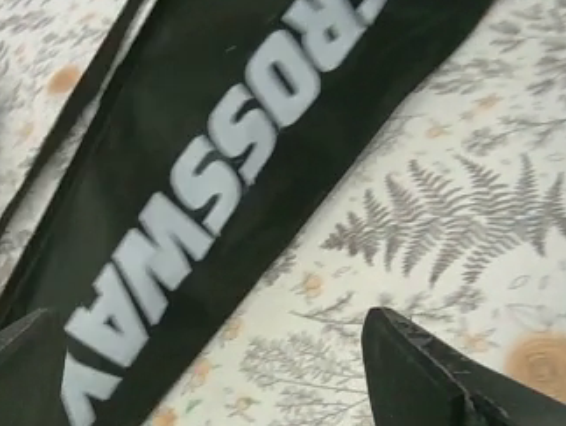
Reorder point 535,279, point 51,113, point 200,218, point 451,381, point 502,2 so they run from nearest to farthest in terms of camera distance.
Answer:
point 451,381 < point 535,279 < point 200,218 < point 502,2 < point 51,113

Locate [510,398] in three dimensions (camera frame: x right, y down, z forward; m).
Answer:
(0.031, 0.025, 0.095)

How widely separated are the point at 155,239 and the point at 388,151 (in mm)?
183

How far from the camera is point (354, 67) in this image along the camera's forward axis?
1.610 feet

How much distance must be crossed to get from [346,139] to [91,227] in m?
0.19

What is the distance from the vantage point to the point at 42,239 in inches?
16.80

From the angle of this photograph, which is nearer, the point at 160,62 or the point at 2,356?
the point at 2,356

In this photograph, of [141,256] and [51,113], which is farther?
[51,113]

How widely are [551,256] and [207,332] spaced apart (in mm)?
222

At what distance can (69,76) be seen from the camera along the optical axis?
699 mm

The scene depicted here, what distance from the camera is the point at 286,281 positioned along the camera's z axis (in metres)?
0.47

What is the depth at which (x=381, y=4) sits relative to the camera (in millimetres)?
490

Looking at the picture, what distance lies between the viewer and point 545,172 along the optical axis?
17.91 inches

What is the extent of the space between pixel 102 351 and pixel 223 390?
0.08 m

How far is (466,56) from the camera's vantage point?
529 millimetres

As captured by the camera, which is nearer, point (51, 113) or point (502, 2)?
point (502, 2)

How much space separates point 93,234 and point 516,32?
340 mm

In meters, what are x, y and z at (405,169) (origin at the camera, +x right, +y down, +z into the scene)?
(0.085, -0.030, 0.493)

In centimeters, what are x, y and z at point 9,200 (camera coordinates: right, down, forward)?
(-25.7, -1.2, 62.5)

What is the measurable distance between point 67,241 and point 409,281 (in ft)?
0.71

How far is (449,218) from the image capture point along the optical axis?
1.507 feet

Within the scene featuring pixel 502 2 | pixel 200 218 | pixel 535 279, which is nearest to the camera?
pixel 535 279

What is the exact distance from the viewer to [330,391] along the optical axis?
0.42m
